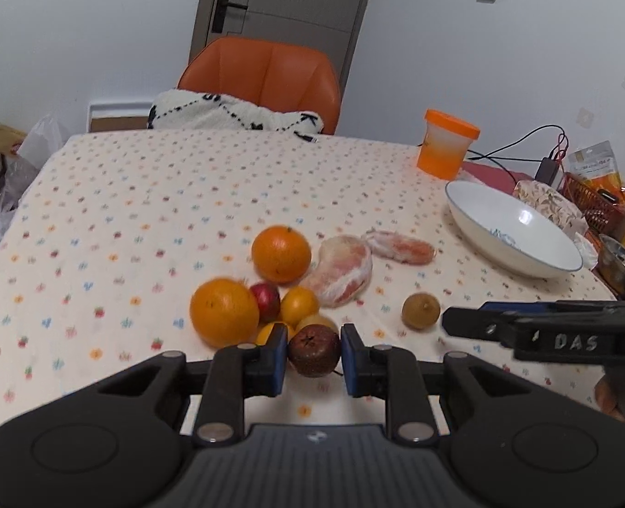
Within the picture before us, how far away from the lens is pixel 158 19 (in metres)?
1.183

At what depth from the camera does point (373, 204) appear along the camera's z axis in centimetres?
39.4

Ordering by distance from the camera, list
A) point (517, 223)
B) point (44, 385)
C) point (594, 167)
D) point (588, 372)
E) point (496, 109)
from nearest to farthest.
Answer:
point (44, 385) → point (588, 372) → point (517, 223) → point (594, 167) → point (496, 109)

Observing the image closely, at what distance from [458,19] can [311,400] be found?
1459 mm

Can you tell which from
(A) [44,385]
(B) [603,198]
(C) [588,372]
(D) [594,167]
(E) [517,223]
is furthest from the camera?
(D) [594,167]

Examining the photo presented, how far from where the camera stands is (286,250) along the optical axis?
0.759 feet

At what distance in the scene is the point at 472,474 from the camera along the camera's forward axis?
0.147 feet

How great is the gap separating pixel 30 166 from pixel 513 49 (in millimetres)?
1981

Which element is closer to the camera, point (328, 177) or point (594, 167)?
point (328, 177)

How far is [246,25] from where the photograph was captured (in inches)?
54.26

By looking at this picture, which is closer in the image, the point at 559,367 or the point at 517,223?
the point at 559,367

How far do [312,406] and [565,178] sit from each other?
90.7cm

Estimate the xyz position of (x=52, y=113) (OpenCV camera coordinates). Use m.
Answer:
(-1.252, -0.671, 1.188)

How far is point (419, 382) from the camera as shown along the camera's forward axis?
0.080 metres

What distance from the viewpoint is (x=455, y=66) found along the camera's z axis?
1.118 metres

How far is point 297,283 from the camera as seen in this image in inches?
9.73

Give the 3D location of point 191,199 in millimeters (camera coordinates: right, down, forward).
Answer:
(-117, -53, 315)

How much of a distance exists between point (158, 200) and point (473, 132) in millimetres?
488

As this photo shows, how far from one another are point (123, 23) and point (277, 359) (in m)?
1.706

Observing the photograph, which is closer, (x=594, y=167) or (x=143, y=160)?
(x=143, y=160)

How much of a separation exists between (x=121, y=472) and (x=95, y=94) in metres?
1.757

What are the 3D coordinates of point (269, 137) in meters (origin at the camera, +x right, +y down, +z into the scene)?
(-0.069, -0.189, 0.531)

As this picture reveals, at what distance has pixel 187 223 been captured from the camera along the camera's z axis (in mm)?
281
